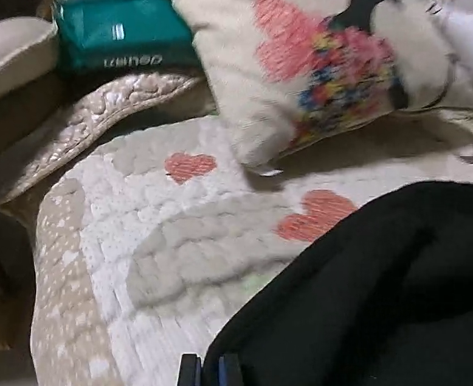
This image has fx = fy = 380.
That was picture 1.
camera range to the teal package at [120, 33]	35.8 cm
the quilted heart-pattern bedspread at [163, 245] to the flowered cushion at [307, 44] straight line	20.6 cm
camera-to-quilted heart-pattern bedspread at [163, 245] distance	25.9 cm
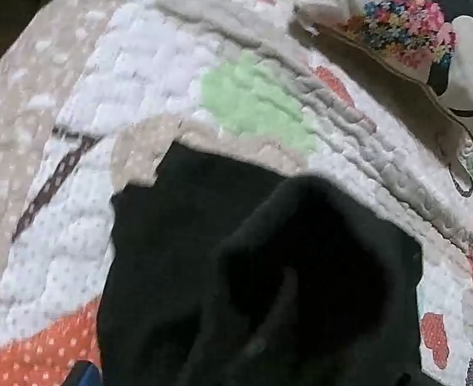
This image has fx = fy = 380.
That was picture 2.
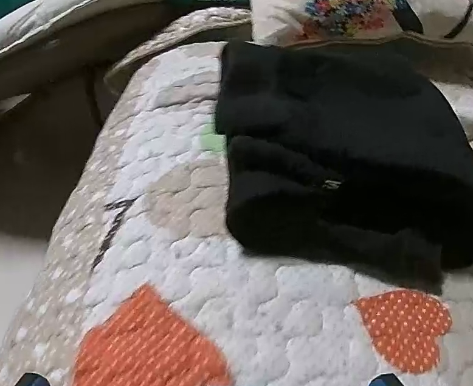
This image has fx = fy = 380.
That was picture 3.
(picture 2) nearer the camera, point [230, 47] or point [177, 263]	point [177, 263]
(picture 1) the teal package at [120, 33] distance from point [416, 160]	35.6 cm
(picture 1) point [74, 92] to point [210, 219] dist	21.4 cm
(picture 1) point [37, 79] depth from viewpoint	32.3 cm
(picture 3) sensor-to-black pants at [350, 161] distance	19.2 cm
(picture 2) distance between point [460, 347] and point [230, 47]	36.5 cm
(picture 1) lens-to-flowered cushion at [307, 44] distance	30.2 cm
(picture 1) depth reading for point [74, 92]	36.2 cm
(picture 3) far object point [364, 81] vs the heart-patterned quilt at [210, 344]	point [364, 81]
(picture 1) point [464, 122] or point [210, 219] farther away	point [464, 122]
